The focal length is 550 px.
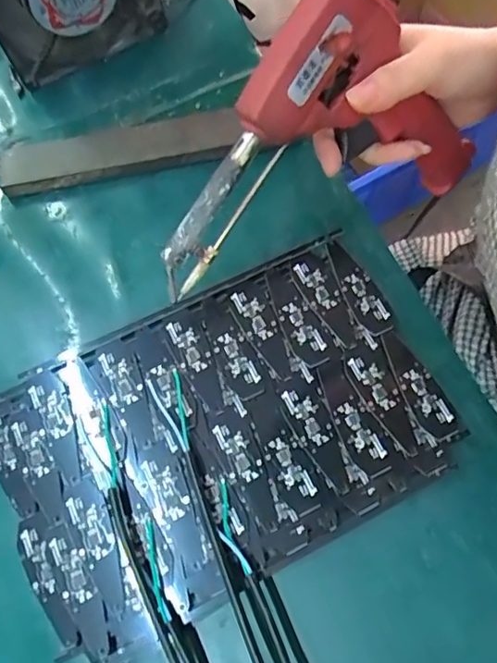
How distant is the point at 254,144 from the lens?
0.280m

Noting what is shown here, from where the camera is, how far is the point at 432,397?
1.036 ft

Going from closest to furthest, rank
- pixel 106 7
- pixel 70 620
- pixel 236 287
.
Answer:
pixel 70 620
pixel 236 287
pixel 106 7

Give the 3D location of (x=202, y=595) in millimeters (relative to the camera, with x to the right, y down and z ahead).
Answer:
(-24, 136, 295)

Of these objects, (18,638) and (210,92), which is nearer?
(18,638)

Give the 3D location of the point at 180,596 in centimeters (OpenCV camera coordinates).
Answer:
(-3.4, 13.6, 29.4)

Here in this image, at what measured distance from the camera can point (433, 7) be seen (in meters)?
1.211

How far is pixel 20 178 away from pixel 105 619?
273 millimetres

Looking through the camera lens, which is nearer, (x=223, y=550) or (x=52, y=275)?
(x=223, y=550)

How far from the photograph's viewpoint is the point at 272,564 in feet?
0.974

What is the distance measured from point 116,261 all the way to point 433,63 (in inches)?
8.83

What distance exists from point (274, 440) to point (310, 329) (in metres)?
0.069

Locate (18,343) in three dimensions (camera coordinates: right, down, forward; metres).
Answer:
(-0.147, 0.007, 0.357)

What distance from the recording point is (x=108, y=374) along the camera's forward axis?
329mm

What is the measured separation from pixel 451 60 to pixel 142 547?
303 millimetres

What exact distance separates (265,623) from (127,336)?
17.4 centimetres

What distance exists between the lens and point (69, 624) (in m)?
0.295

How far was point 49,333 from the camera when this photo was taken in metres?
0.355

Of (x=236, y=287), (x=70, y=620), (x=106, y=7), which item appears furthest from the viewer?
(x=106, y=7)

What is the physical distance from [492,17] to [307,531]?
4.787 feet

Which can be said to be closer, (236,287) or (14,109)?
(236,287)

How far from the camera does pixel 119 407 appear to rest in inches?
12.68

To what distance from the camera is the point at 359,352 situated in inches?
13.00
